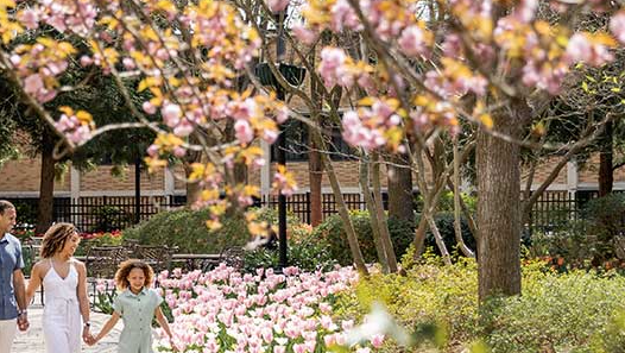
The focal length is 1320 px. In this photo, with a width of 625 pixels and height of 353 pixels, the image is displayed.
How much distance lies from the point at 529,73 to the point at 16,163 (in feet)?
179

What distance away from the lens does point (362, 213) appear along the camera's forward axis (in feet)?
85.9

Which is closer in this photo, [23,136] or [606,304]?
[606,304]

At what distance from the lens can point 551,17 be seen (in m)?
14.4

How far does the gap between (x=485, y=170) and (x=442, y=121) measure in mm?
7568

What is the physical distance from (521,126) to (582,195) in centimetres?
3614

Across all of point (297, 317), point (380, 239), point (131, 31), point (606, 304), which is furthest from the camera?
point (380, 239)

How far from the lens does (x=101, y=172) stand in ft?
184

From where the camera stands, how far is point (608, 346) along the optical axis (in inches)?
328

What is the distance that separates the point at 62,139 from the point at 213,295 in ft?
30.9

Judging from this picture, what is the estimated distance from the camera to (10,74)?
4.33 m

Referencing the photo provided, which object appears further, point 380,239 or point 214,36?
point 380,239

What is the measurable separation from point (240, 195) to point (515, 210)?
294 inches

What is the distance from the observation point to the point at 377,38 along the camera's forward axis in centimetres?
324

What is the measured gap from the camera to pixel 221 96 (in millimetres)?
4825

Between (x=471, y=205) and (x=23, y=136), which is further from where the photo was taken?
(x=23, y=136)

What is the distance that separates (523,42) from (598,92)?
10860mm

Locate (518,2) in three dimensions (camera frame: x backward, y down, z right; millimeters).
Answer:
(-3550, -457, 538)

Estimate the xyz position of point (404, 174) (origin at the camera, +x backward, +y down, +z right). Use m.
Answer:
(-25.34, -0.05, 1.73)

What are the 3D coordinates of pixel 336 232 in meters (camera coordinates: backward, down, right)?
(-24.53, 1.03, 0.44)

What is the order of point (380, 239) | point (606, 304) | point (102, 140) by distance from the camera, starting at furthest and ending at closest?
point (102, 140) > point (380, 239) > point (606, 304)

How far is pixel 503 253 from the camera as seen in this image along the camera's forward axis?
37.0 feet

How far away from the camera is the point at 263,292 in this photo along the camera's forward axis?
14.2 metres
